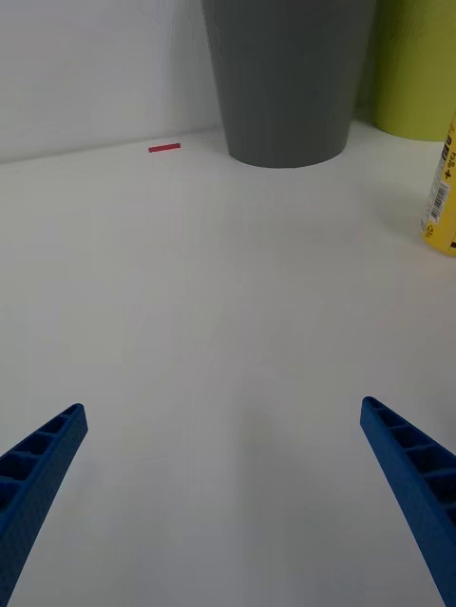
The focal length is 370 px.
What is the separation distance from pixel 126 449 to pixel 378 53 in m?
0.54

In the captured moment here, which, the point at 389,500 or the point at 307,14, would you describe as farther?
the point at 307,14

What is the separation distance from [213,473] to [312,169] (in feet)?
1.20

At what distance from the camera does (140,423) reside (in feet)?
0.71

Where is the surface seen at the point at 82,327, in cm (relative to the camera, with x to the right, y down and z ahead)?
(-10.8, 1.7, 27.8)

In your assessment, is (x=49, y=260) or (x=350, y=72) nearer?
(x=49, y=260)

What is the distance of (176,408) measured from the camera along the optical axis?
0.727 ft

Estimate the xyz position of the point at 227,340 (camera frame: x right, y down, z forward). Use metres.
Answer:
(0.001, 0.024, 0.256)

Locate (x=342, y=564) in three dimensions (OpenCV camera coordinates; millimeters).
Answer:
(50, 111, 159)

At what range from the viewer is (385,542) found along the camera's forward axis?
0.16m

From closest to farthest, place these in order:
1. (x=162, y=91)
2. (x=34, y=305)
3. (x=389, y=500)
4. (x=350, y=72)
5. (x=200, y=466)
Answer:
1. (x=389, y=500)
2. (x=200, y=466)
3. (x=34, y=305)
4. (x=350, y=72)
5. (x=162, y=91)

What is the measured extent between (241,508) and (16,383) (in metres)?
0.17

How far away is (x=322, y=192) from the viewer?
15.56 inches

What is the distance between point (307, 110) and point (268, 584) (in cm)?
41.3

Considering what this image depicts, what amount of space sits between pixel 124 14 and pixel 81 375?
0.46 m

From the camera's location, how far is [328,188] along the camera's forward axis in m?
0.40

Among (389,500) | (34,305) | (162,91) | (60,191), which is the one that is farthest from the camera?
(162,91)

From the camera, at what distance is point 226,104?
17.22 inches

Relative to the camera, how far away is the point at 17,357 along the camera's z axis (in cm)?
26.3

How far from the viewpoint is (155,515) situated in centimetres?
18.0

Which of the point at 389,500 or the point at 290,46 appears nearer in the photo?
the point at 389,500

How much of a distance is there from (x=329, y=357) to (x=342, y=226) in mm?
156

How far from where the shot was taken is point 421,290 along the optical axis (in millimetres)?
274
